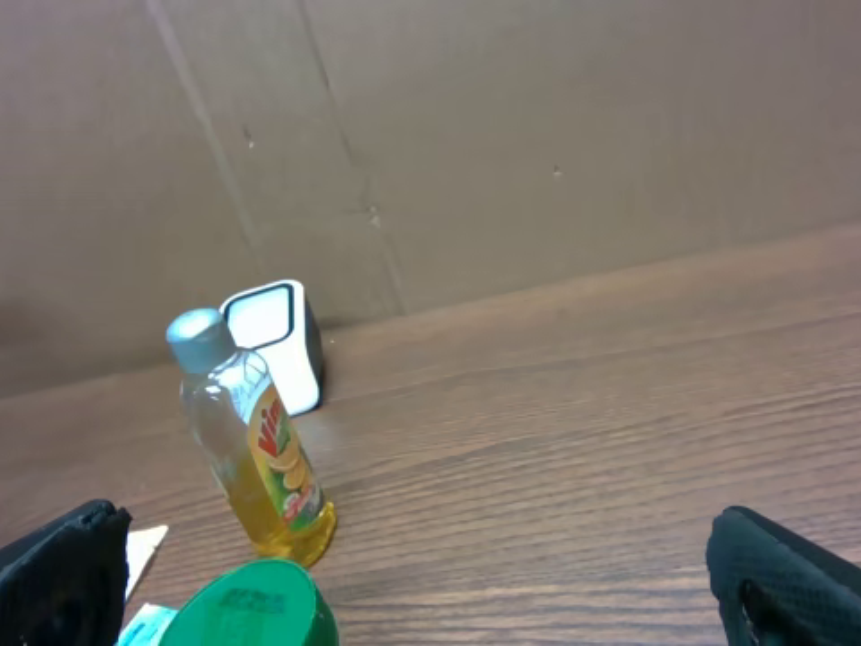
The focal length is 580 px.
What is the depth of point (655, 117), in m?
0.537
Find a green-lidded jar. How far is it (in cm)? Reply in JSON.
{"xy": [260, 609], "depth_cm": 22.7}
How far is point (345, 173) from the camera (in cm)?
59.7
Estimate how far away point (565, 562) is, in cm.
30.5
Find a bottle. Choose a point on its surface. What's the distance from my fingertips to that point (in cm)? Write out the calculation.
Where the fingertips would meet: at (431, 534), depth ≈ 9.5 cm
Bottle: at (244, 433), depth ≈ 31.6 cm
Ahead = object depth - fingertip depth = 31.6 - 9.5 = 22.1 cm
Right of the fingertips ≈ -10.2 cm
Down from the fingertips ≈ 2.7 cm
Straight-line distance = √(ahead² + right² + down²) = √(22.1² + (-10.2)² + 2.7²) = 24.5 cm
